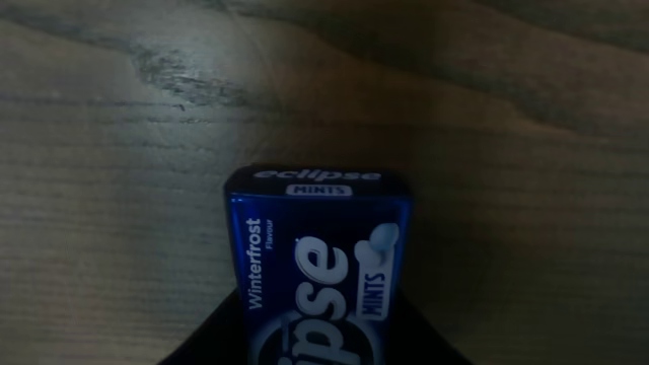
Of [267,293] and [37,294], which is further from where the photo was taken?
[37,294]

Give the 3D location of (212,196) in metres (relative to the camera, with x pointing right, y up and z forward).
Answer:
(-0.028, -0.003, 0.085)

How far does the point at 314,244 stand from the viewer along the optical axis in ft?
0.213

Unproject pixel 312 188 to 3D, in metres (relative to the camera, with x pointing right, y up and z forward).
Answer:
(-0.002, 0.000, 0.068)

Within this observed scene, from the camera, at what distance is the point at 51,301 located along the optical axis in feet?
0.309

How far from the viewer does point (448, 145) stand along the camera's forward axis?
83 millimetres

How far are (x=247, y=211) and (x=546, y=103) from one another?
0.075 metres

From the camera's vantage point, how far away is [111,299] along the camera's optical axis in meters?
0.094

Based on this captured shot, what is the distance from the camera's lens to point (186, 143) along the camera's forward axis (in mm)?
81

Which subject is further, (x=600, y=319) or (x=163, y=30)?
(x=600, y=319)

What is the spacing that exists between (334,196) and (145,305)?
2.77 inches

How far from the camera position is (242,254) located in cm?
6.7

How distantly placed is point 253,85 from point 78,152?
4.7cm

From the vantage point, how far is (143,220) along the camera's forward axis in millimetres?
87

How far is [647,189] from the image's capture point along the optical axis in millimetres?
87

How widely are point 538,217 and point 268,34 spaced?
0.084m

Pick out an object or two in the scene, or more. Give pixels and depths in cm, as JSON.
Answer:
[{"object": "blue mint tin", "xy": [319, 265], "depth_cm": 6.5}]

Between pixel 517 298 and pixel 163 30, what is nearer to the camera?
pixel 163 30
